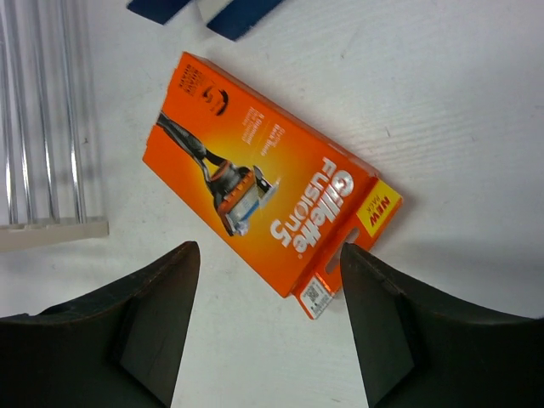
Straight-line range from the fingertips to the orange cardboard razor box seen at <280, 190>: 7.3 cm.
